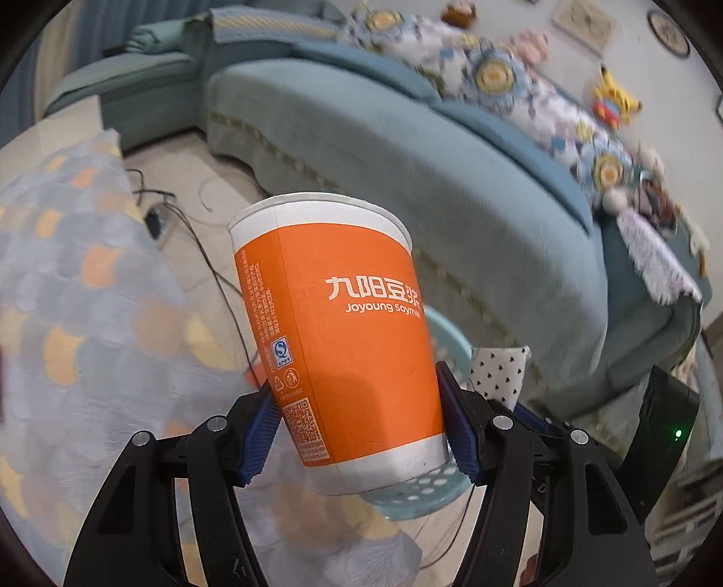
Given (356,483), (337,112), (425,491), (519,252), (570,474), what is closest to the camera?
(570,474)

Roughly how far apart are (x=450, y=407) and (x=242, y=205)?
3.008ft

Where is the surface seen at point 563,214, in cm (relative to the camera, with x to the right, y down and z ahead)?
(57.4, -24.5, 61.5)

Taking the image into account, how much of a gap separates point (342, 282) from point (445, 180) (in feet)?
1.712

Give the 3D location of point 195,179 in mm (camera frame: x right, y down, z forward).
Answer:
(-613, -447, 826)

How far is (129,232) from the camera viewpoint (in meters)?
0.195

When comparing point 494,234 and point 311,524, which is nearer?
point 311,524

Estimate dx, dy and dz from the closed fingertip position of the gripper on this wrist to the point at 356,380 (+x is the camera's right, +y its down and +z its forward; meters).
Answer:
(-0.002, -0.008, -0.040)

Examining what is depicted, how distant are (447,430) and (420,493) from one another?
0.234 metres

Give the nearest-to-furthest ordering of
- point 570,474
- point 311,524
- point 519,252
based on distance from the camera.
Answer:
1. point 570,474
2. point 311,524
3. point 519,252

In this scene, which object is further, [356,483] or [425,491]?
[425,491]

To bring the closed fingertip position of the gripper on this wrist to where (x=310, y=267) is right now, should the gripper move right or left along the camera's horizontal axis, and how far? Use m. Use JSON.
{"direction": "left", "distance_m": 0.018}

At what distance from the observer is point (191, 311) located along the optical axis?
0.184 metres

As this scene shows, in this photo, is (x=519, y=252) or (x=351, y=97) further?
(x=351, y=97)

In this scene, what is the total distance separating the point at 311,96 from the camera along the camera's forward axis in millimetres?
578

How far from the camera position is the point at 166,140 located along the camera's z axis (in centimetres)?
90.7

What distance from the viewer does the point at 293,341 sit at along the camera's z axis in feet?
0.310

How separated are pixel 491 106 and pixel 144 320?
44.95 inches

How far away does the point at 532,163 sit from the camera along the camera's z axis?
2.172ft

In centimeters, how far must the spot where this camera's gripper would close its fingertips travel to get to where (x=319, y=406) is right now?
4.4

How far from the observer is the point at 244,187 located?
87.5cm

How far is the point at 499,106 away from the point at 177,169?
1240mm

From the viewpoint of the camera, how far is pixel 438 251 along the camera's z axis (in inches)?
24.57

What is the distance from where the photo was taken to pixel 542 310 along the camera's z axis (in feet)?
1.737

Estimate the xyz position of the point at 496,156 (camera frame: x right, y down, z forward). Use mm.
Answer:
(383, -412, 654)

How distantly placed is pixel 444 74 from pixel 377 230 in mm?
1145

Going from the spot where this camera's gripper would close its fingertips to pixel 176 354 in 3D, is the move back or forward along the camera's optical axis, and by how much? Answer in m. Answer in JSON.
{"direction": "forward", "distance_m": 0.029}
